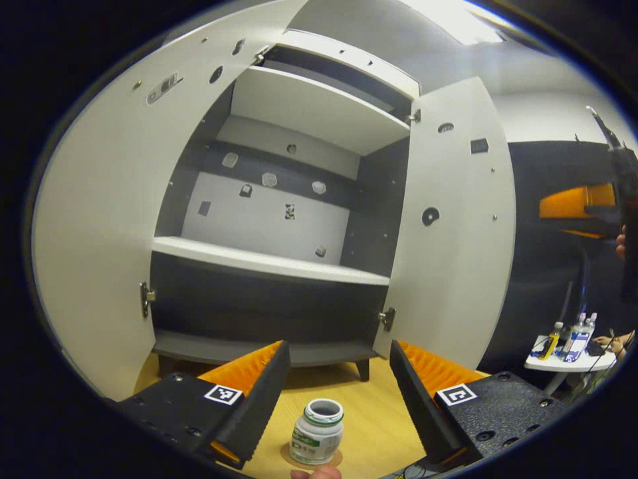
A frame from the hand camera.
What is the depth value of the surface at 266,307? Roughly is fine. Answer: 58 cm.
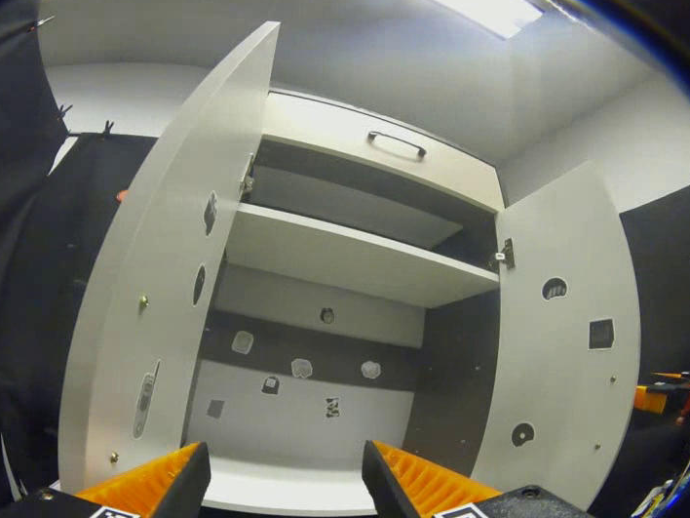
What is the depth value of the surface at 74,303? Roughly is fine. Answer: 61 cm.
